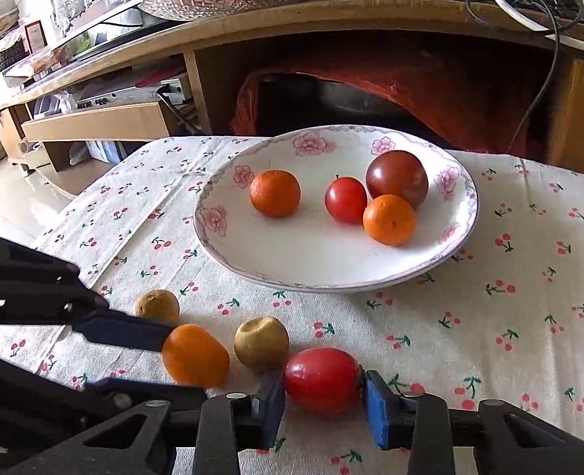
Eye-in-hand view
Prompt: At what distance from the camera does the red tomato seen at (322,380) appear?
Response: Roughly 130 millimetres.

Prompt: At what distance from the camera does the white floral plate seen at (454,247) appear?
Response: Roughly 171 millimetres.

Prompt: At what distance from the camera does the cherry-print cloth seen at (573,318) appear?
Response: Roughly 157 millimetres.

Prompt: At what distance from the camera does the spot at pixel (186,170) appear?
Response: Roughly 349 millimetres.

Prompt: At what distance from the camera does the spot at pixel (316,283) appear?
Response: Roughly 205 millimetres.

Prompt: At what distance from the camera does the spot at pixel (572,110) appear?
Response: Roughly 232 millimetres.

